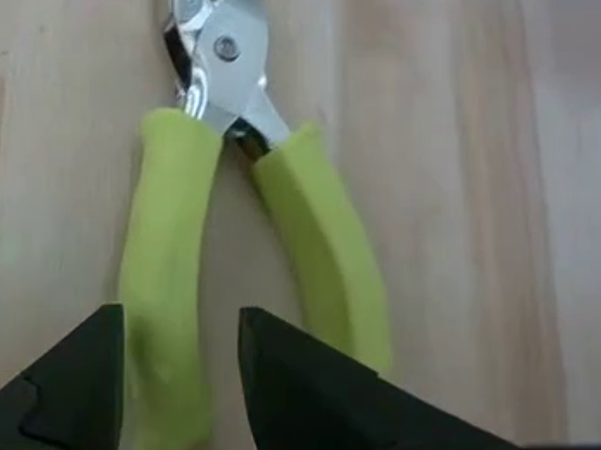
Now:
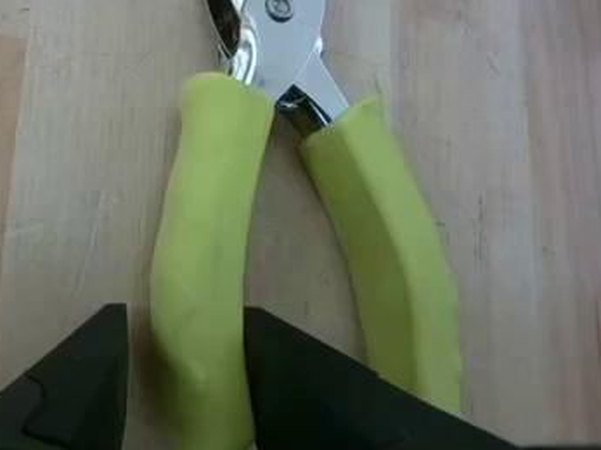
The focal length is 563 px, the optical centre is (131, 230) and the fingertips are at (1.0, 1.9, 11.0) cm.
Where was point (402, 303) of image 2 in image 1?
[340, 304]
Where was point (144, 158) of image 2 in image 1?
[111, 183]
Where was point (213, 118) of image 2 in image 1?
[169, 147]
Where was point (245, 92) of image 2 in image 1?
[196, 125]
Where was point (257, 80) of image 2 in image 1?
[207, 113]
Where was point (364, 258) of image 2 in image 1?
[308, 266]
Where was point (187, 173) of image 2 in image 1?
[148, 195]
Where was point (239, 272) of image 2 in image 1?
[194, 281]
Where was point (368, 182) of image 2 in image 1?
[308, 199]
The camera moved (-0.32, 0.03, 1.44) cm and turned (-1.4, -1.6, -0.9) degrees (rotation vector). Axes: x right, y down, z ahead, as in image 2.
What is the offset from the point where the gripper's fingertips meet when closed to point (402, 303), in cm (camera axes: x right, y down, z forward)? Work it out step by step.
In image 1: (340, 304)
Lens distortion: small
With the camera's turn undone = (340, 304) rotated by (1.4, 1.6, 0.9) degrees = (356, 294)
Parallax in x = 356 - 402 = -46 px
Pixels from centre = 356 - 131 = 225 px
Depth = (focal length × move right - pixels from centre × move ahead) / parallax = (563 × (-0.32) - 225 × 1.44) / (-46) = (-180.16 - 324) / (-46) = -504.16 / (-46) = 11.0 cm
Right of the camera = (x - centre x) × depth / focal length = (402 - 131) × 11.0 / 563 = 5.3 cm
Down from the camera = (y - centre y) × depth / focal length = (303 - 230) × 11.0 / 563 = 1.4 cm
From the fingertips = (right, down, depth) - fingertips = (5.3, 1.4, 11.0) - (1.0, 1.9, 11.0) = (4.3, -0.5, 0.0) cm
Between the fingers? maybe
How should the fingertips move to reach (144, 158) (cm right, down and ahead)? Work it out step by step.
In image 1: (111, 183)
Lens distortion: small
With the camera's turn undone = (111, 183) rotated by (1.4, 1.6, 0.9) degrees = (128, 169)
Parallax in x = 128 - 144 = -16 px
Pixels from centre = 128 - 131 = -3 px
Depth = (focal length × move right - pixels from centre × move ahead) / parallax = (563 × (-0.32) - (-3) × 1.44) / (-16) = (-180.16 - (-4.32)) / (-16) = -175.84 / (-16) = 11.0 cm
Right of the camera = (x - centre x) × depth / focal length = (144 - 131) × 11.0 / 563 = 0.3 cm
Down from the camera = (y - centre y) × depth / focal length = (158 - 230) × 11.0 / 563 = -1.4 cm
From the fingertips = (right, down, depth) - fingertips = (0.3, -1.4, 11.0) - (1.0, 1.9, 11.0) = (-0.7, -3.3, 0.0) cm
Between the fingers? no
